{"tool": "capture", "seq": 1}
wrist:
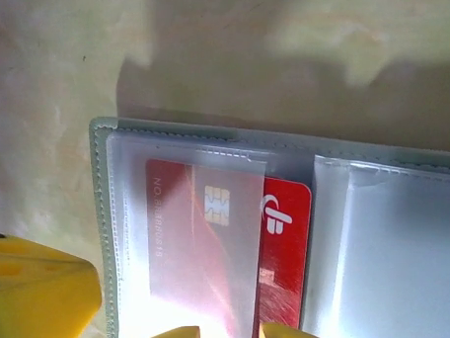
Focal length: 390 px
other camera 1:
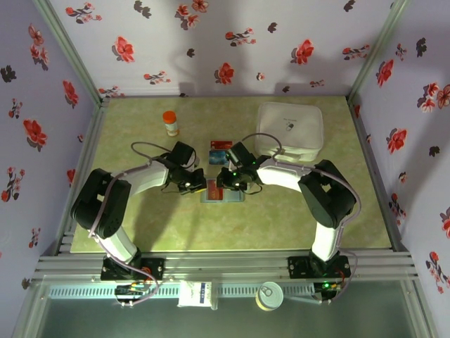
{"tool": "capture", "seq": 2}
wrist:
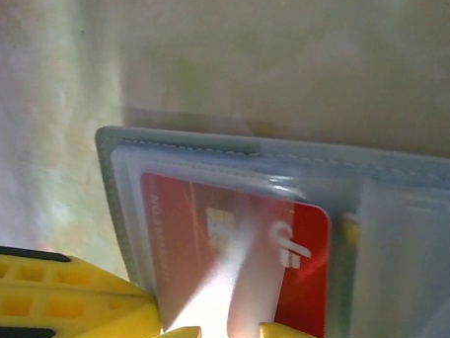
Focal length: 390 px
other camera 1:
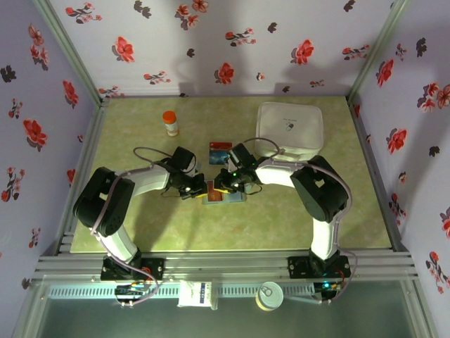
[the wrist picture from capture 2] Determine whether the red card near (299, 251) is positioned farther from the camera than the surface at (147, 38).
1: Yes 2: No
2: No

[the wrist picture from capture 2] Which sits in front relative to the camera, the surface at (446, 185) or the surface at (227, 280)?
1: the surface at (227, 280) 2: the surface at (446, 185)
2: the surface at (446, 185)

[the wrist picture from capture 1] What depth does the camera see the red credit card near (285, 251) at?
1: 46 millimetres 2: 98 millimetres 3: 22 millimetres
2: 98 millimetres

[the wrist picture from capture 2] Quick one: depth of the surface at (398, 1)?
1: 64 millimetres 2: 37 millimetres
1: 64 millimetres

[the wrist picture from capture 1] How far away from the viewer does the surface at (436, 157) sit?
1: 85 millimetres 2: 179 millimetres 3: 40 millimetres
1: 85 millimetres

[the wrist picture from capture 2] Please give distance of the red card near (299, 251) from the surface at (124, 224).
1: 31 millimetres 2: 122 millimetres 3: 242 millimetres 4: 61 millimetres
4: 61 millimetres

